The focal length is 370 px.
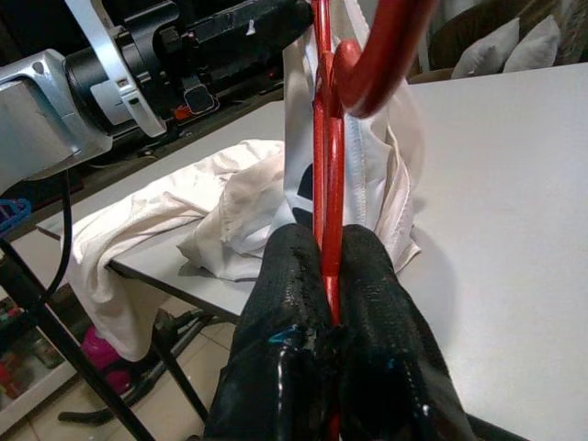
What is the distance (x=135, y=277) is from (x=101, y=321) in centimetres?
11.9

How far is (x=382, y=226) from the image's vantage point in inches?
10.93

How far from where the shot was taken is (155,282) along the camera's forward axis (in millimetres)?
403

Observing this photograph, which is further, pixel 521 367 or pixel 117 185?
pixel 117 185

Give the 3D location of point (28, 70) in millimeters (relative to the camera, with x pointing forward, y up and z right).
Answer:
(190, 76, -138)

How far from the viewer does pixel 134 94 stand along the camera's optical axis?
0.208 metres

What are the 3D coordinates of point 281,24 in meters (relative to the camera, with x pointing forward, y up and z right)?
(0.202, 0.106, -0.008)

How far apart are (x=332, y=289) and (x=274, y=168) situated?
0.293 meters

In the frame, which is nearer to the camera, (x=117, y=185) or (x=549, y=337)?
(x=549, y=337)

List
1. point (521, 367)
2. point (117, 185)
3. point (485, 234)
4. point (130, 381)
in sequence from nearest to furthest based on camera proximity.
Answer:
point (521, 367) → point (485, 234) → point (117, 185) → point (130, 381)

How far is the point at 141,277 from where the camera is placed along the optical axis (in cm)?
43.2

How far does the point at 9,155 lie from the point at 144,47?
0.306 ft

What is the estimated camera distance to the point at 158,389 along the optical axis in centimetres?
114.6

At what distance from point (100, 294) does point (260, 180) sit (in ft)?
0.984

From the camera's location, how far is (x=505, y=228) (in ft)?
1.006

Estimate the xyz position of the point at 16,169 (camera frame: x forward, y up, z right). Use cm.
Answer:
(20.1, 2.7, -15.3)

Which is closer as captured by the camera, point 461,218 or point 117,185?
point 461,218

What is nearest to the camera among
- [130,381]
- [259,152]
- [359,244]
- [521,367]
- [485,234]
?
[359,244]

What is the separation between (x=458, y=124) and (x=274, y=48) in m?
0.410

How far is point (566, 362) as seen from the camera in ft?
0.649

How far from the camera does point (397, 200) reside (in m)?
0.278

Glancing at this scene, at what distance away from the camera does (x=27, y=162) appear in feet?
0.657

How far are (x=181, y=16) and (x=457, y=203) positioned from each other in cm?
28.7
